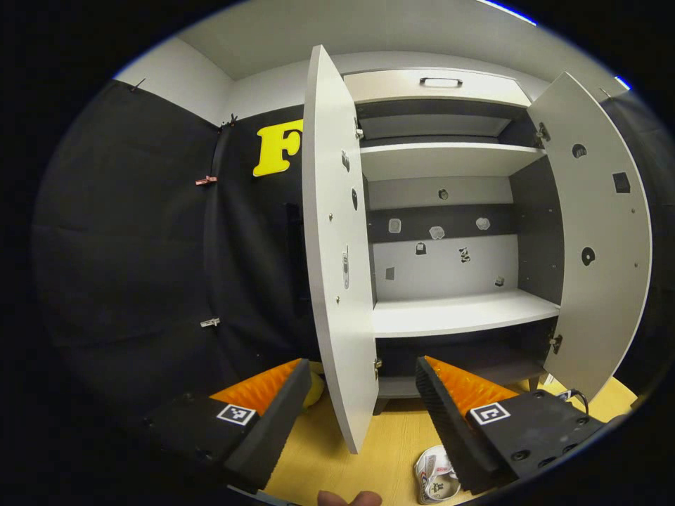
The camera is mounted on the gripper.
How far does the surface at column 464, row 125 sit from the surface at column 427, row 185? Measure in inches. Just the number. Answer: 10.8
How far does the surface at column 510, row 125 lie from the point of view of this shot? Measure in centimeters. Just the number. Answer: 43.3
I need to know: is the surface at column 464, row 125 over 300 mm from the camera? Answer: Yes.
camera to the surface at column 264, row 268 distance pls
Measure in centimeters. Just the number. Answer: 94.9
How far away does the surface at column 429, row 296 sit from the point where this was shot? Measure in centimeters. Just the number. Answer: 67.2
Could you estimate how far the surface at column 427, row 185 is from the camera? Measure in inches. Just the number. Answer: 26.0
